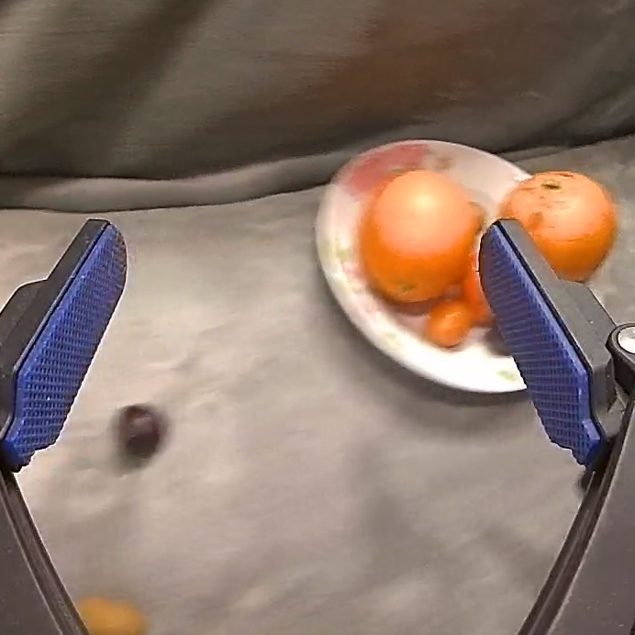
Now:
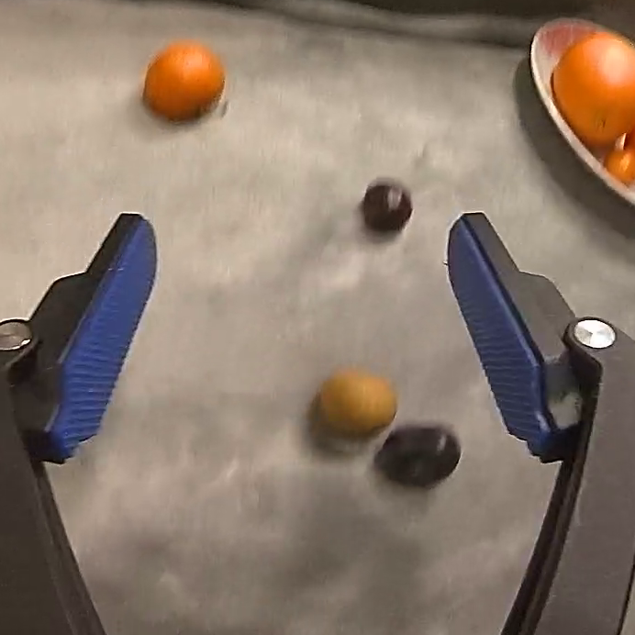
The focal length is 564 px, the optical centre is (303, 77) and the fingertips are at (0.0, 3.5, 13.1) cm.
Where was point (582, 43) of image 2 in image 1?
[390, 186]
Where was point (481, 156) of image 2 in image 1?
[263, 346]
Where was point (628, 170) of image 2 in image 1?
[452, 328]
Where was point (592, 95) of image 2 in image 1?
[394, 258]
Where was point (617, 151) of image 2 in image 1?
[442, 306]
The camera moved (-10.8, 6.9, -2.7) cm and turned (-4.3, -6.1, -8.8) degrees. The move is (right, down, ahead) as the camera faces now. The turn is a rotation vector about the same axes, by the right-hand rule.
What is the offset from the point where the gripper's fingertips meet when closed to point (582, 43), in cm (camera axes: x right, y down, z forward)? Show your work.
Match in image 1: (390, 186)
Lens distortion: too large to triangulate
Depth by eye ≈ 31.7 cm
Right of the camera ≈ 17.2 cm
Down from the camera ≈ -2.1 cm
Offset = (right, down, depth) - fingertips = (17.2, -2.1, 31.7) - (0.0, 3.5, 13.1) = (17.2, -5.6, 18.6) cm
Would closing now pinch that exact spot? no
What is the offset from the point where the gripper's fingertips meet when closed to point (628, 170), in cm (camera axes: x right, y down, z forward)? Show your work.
Match in image 1: (452, 328)
Lens distortion: too large to triangulate
Depth by eye ≈ 29.4 cm
Right of the camera ≈ 19.4 cm
Down from the camera ≈ 5.6 cm
Offset = (right, down, depth) - fingertips = (19.4, 5.6, 29.4) - (0.0, 3.5, 13.1) = (19.4, 2.1, 16.3) cm
Would closing now pinch that exact spot? no
